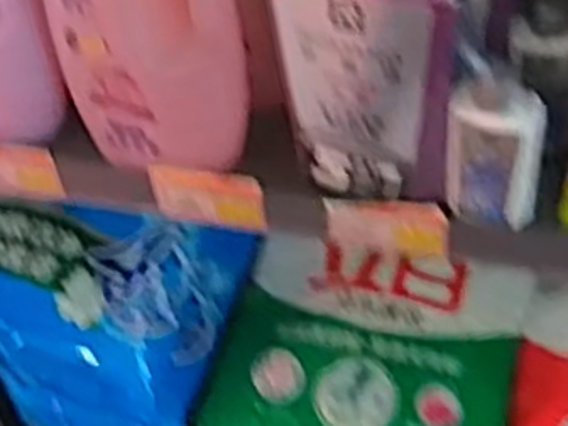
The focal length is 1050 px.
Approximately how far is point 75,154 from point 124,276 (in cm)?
20.2

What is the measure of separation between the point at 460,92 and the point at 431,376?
1.202ft

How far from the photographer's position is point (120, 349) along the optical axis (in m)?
0.85

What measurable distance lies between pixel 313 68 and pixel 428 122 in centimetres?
7.1

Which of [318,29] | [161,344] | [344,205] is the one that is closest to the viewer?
[318,29]

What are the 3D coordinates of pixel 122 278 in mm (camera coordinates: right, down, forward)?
(-135, 55, 882)

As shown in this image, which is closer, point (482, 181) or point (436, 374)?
point (482, 181)

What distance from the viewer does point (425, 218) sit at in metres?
0.64

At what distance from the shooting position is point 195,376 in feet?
2.94

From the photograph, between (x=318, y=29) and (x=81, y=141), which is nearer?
(x=318, y=29)

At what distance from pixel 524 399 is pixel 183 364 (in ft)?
0.95

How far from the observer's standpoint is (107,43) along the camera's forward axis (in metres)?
0.61

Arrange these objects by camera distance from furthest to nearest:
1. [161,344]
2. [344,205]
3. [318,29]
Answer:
[161,344] → [344,205] → [318,29]

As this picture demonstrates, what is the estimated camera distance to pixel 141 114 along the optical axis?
25.36 inches

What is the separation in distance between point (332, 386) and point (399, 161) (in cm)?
32.3

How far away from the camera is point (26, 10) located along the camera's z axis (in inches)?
25.25

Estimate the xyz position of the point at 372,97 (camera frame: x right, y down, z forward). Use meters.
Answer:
(0.049, -0.064, 0.589)

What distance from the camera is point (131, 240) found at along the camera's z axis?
2.963 ft

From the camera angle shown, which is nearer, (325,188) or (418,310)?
(325,188)

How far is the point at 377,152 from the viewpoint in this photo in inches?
24.40

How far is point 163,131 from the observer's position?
65.3 cm

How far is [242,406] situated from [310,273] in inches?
5.95

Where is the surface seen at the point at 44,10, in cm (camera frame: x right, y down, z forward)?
(-14.3, -12.1, 63.3)
